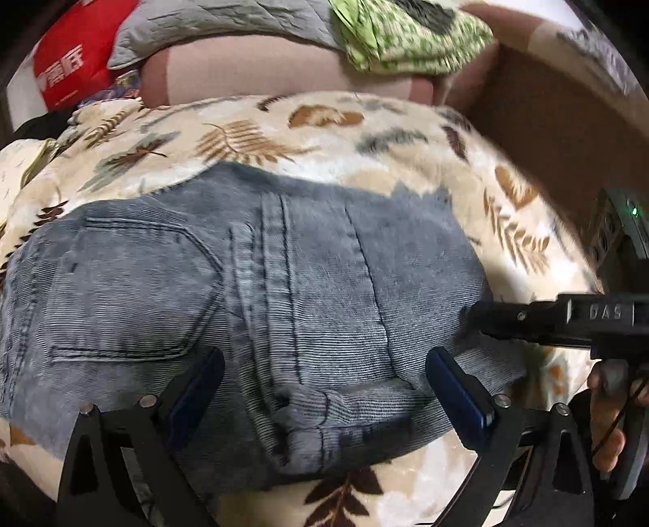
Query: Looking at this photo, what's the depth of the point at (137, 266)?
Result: 129 millimetres
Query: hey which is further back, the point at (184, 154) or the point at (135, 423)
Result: The point at (184, 154)
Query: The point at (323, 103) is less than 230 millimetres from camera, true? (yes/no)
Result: No
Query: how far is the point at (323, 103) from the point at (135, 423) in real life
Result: 533 millimetres
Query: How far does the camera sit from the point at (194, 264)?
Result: 148 millimetres
